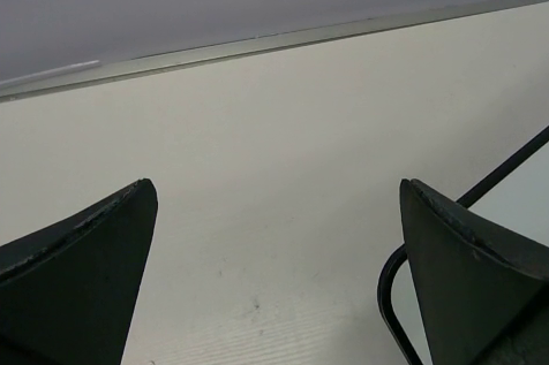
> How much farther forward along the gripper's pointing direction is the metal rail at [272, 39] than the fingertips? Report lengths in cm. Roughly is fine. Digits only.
38
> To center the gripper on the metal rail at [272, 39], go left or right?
left
